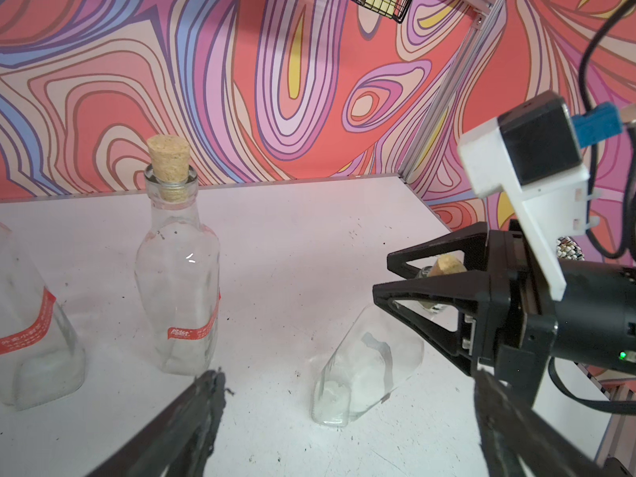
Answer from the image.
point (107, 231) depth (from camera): 45 centimeters.
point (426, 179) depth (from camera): 85 centimeters.
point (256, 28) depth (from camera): 47 centimeters.
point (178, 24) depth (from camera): 42 centimeters.
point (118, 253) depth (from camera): 43 centimeters.
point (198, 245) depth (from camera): 22 centimeters.
